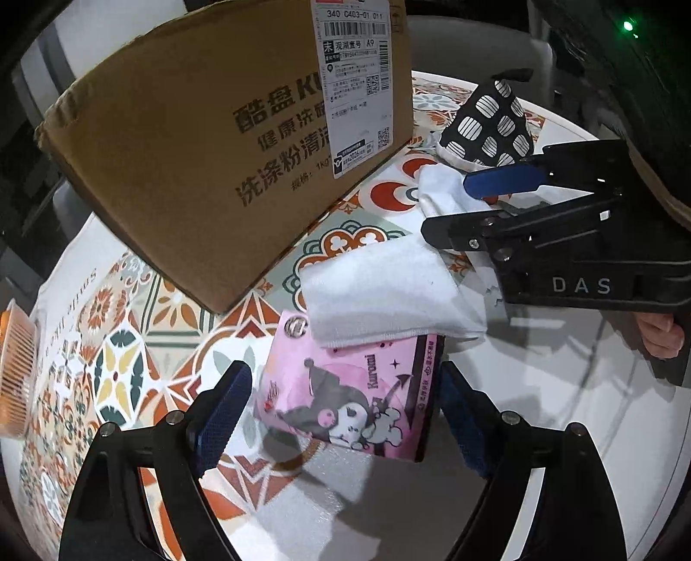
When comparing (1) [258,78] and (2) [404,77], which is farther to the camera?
(2) [404,77]

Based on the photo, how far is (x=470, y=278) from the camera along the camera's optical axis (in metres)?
0.139

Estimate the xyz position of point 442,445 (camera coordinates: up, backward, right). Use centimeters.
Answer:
(-6.9, -10.1, 4.5)

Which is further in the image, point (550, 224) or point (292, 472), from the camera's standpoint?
point (292, 472)

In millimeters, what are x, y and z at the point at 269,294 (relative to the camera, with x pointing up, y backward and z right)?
(-1, -156, -44)

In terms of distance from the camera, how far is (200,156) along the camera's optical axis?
0.088m

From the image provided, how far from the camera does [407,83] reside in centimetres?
15.9

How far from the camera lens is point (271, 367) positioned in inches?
4.15

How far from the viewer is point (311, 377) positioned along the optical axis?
99 mm

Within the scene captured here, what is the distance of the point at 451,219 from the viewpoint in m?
0.117

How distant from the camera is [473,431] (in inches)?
2.69

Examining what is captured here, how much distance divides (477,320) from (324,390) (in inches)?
3.19

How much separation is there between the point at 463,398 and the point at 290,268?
122mm

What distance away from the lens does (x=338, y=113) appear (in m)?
0.131

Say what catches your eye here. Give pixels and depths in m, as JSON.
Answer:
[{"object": "tall cardboard box", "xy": [194, 151], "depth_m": 0.084}, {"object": "folded white towel", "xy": [385, 294], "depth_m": 0.131}, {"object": "patterned cloth", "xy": [121, 345], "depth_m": 0.160}, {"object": "pink Kuromi tissue pack", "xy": [346, 401], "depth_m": 0.093}]

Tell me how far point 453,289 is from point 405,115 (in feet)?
0.516

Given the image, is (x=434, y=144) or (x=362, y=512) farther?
(x=434, y=144)

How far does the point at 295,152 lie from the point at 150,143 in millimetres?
77
